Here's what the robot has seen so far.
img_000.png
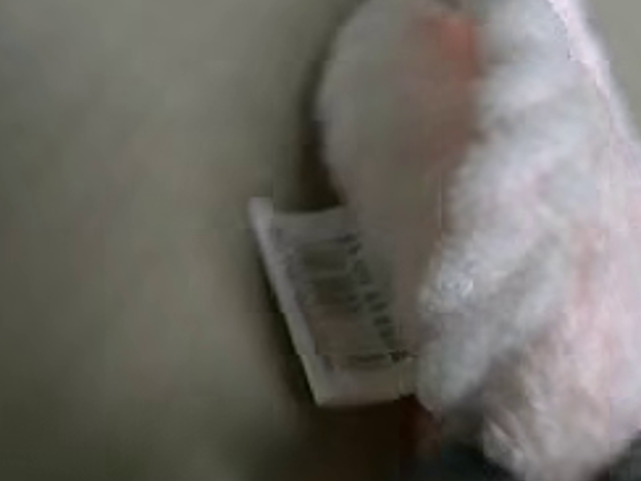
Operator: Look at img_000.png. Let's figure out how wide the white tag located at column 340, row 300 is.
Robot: 1.1 centimetres
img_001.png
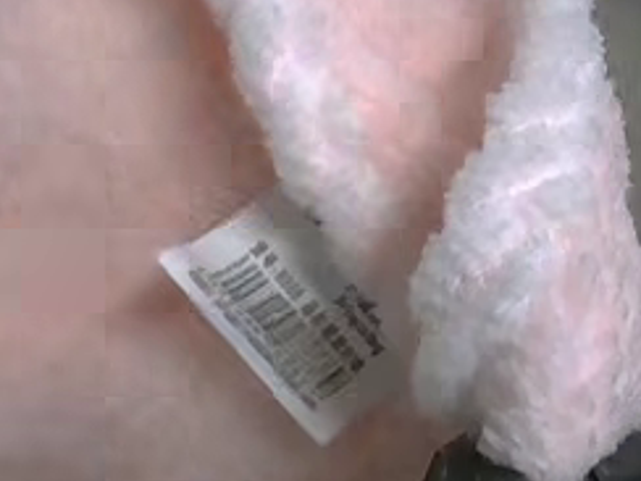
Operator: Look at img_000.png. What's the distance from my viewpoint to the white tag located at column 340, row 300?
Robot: 11.8 centimetres
